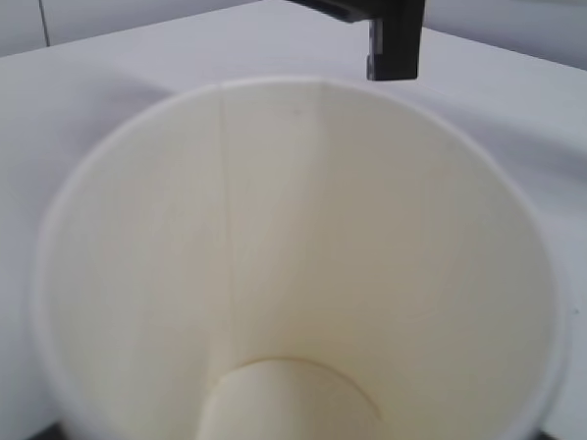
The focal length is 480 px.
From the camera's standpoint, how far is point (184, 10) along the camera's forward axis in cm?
53.5

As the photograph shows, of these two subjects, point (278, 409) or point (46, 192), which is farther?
point (46, 192)

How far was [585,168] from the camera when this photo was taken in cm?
32.9

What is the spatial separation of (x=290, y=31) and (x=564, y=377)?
45.0 centimetres

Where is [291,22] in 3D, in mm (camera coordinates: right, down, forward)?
(-3, -232, 563)

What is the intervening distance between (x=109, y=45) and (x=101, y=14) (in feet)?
0.159

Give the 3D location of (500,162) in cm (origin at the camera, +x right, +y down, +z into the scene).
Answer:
(13.7, -3.8, 32.4)

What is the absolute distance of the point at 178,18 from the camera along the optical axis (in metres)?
0.531

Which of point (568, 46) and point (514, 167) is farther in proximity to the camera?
point (568, 46)

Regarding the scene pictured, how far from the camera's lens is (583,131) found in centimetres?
38.5

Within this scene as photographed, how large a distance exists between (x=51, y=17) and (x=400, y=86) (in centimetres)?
30.7

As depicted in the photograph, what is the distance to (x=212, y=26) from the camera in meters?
0.513

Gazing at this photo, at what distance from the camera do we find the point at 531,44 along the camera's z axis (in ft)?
1.836

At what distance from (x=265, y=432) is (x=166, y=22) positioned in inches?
18.32

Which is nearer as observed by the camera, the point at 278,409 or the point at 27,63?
the point at 278,409

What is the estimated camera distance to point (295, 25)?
1.819 feet

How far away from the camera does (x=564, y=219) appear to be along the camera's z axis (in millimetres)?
273
